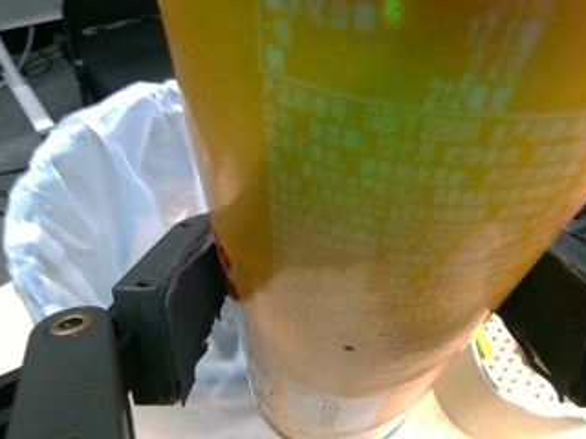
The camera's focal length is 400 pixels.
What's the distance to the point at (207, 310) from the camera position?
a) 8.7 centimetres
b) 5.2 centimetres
a
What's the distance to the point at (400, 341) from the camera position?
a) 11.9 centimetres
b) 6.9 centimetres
b
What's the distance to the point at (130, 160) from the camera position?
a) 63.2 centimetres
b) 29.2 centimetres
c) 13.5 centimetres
b
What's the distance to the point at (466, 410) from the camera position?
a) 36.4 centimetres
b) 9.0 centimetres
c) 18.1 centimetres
a
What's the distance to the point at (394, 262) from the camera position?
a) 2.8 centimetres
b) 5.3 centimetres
b
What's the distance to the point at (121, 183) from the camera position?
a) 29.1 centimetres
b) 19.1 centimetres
a
